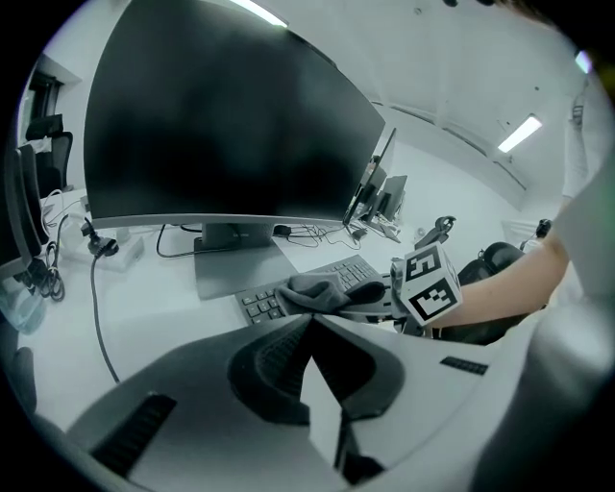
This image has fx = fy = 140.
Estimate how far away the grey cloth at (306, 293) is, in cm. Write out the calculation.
True size ≈ 12.1 cm
Opposite edges: (276, 294), (343, 292)
Size in the image = √((343 - 276)² + (294 - 292)²) = 67 px
Depth = focal length × true size / size in the image = 140 × 12.1 / 67 = 25.3 cm
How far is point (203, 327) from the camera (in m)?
0.170
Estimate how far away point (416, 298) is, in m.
0.147
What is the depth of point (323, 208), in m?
0.351
